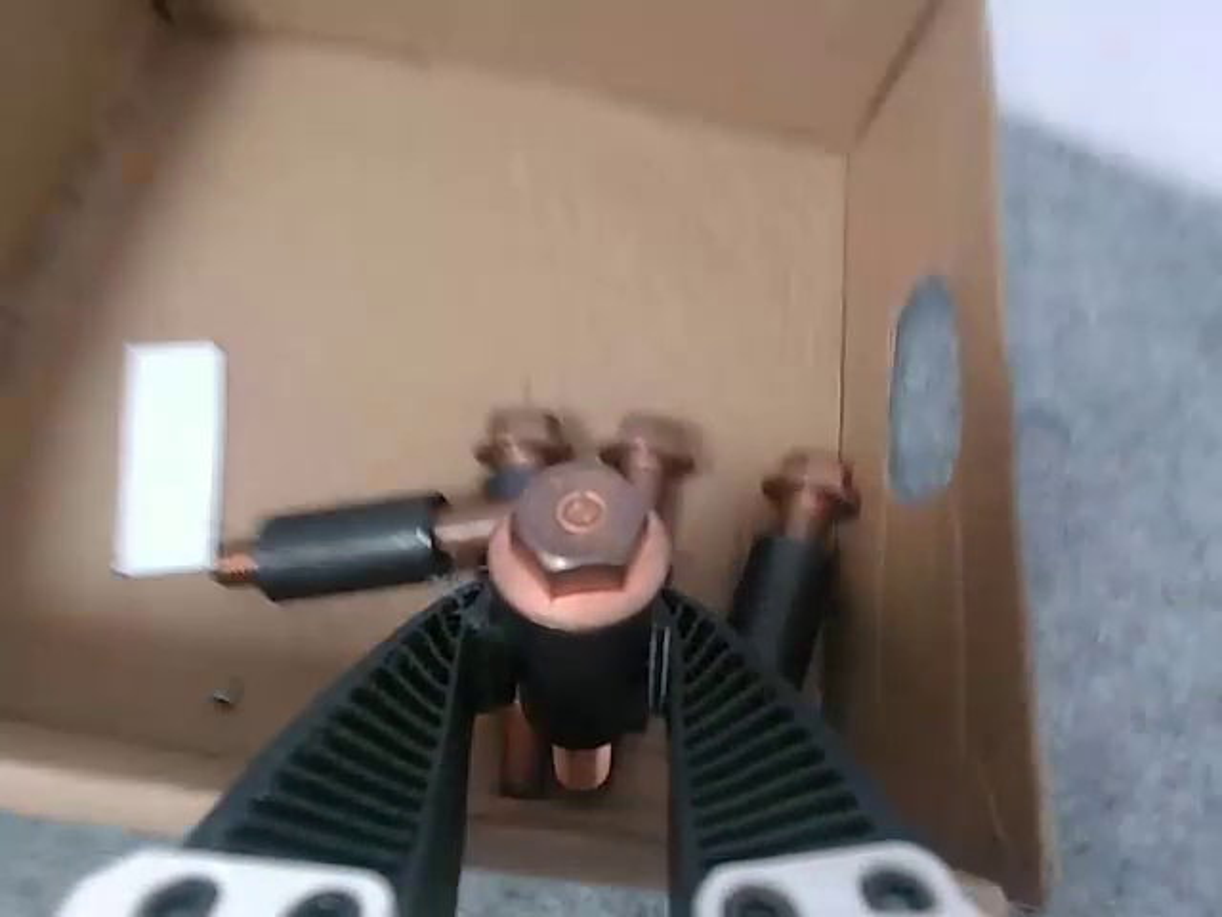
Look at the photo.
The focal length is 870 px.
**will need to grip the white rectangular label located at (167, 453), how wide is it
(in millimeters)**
23mm

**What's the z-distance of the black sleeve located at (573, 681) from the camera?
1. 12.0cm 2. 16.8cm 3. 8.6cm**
1

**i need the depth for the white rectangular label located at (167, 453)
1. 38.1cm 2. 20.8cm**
2

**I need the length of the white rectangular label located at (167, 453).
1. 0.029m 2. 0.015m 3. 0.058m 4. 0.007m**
3

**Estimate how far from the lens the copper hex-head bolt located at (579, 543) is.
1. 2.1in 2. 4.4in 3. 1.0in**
2

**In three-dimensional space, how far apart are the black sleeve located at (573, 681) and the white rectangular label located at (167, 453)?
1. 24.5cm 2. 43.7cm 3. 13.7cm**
3

